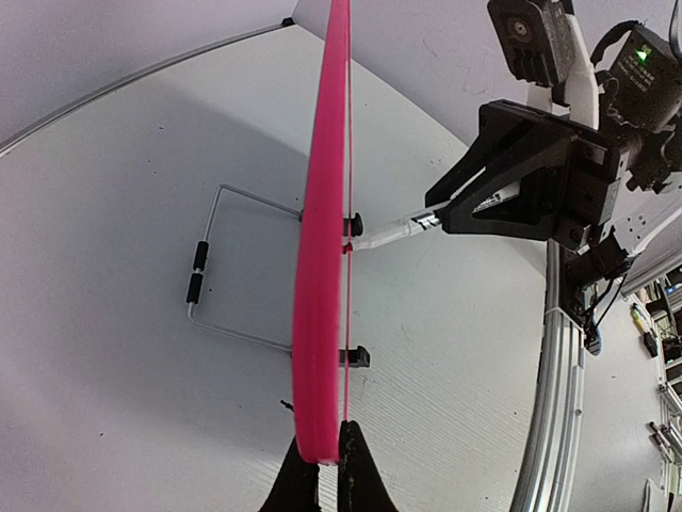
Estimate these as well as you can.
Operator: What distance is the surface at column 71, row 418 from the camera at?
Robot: approx. 208 millimetres
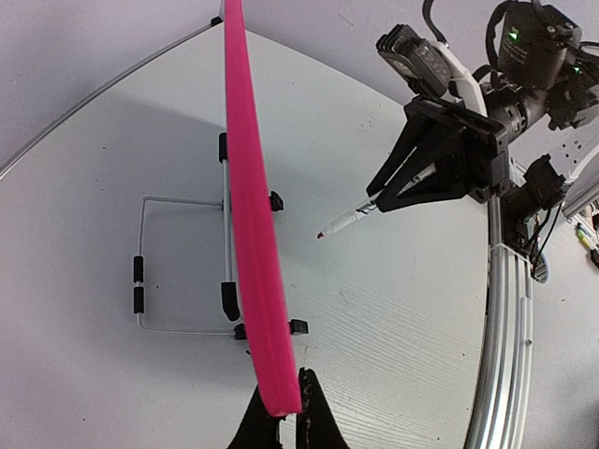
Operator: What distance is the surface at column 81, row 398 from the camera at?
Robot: approx. 226 millimetres
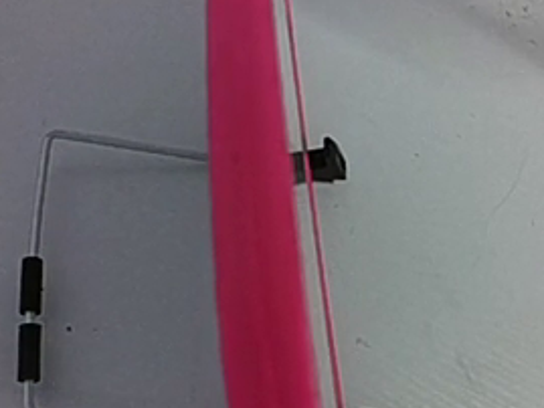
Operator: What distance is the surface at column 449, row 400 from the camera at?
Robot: approx. 350 millimetres
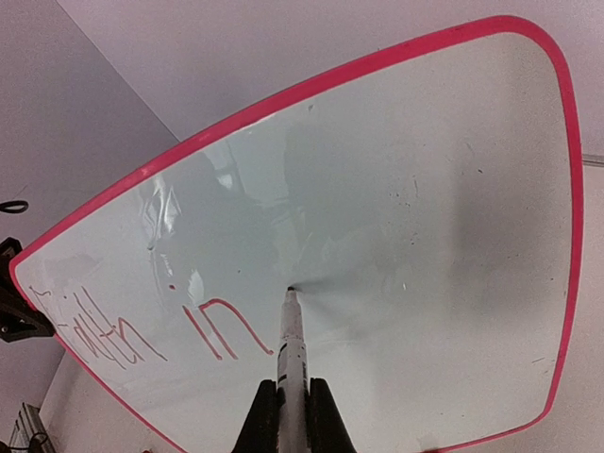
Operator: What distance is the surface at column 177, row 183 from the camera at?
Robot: approx. 128 millimetres
